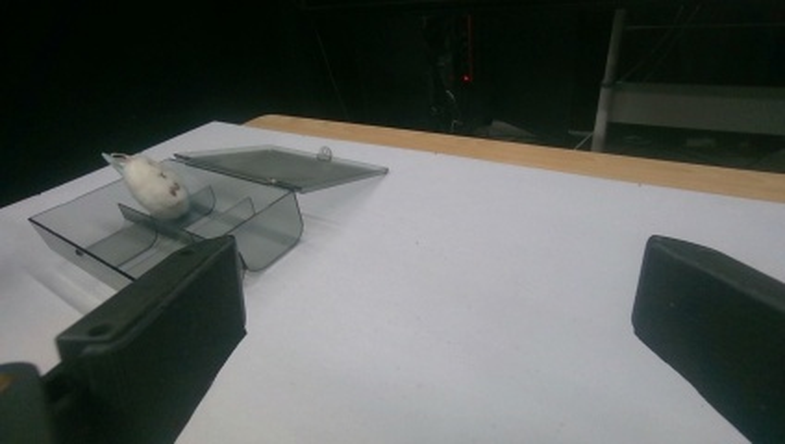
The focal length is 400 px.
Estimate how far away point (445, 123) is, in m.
1.95
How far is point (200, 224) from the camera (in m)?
0.37
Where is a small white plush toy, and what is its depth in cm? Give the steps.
Pixel: (154, 182)
Opposite edges: (123, 154), (184, 214)
Apparent size = √((184 − 123)² + (214 − 154)²) = 86 px
Physical size ≈ 7.8 cm
Depth = focal length × physical size ÷ apparent size = 400 × 7.8 ÷ 86 = 36.3 cm
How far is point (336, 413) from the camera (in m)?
0.20
